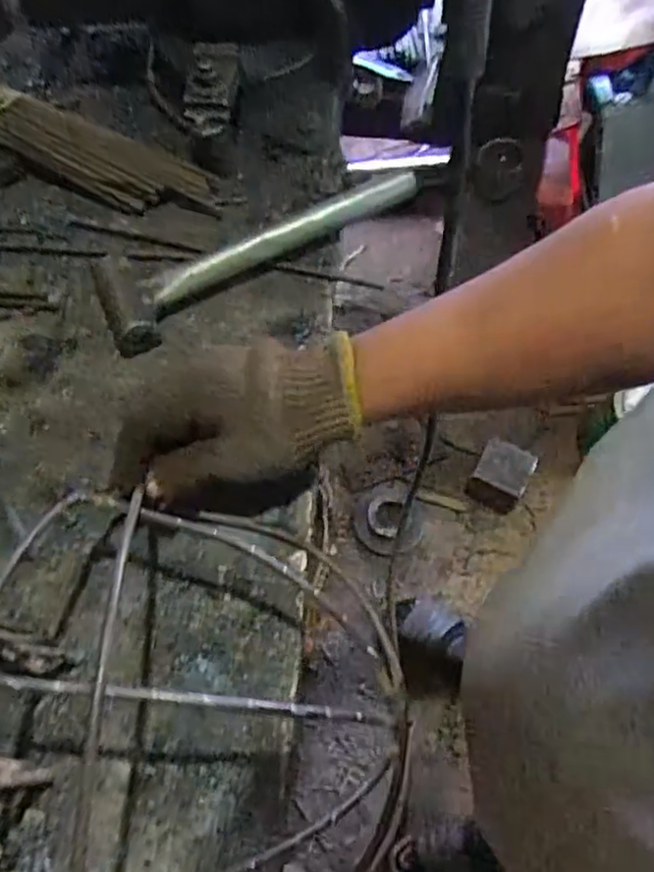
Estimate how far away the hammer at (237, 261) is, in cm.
49.5
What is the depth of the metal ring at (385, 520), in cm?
133.4
